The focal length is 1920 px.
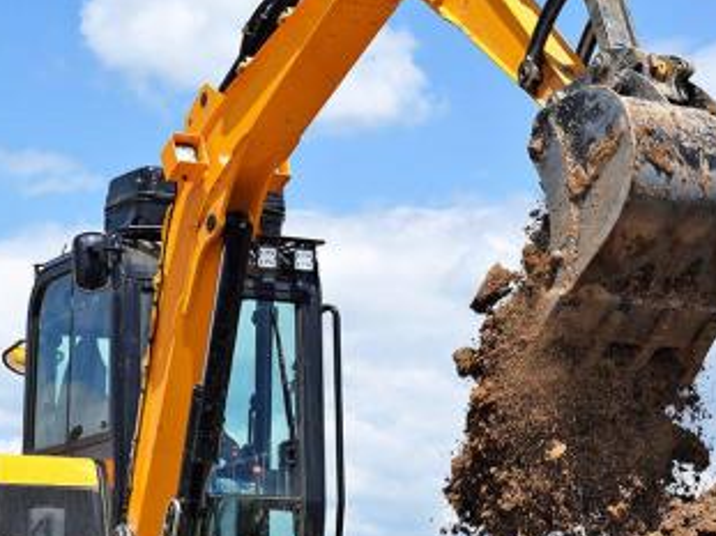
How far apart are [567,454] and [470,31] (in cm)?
209

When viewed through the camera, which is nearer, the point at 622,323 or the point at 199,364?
the point at 622,323

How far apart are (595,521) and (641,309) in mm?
1173

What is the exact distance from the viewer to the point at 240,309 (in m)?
10.4

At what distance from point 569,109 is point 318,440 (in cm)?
302

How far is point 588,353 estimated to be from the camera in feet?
28.3

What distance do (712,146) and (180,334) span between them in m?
3.23

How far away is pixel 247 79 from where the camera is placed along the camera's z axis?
34.1ft

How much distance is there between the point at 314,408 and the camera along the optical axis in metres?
10.7

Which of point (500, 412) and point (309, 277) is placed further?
point (309, 277)

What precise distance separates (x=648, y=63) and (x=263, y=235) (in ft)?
10.4

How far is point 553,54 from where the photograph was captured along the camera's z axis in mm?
8843

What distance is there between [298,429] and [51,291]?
171 centimetres

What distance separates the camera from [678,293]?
8419 millimetres

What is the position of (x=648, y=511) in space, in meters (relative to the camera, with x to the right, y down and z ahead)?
(1.33, 1.13, 9.01)

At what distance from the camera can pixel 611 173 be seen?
8.02 metres

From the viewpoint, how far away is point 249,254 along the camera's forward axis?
34.0 ft

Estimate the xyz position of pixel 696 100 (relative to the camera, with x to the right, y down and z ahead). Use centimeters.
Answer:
(145, -72, 850)

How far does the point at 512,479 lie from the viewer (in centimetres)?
917

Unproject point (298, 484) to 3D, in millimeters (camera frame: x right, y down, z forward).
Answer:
(-328, 1191, 10571)

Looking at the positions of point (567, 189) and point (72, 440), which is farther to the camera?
point (72, 440)
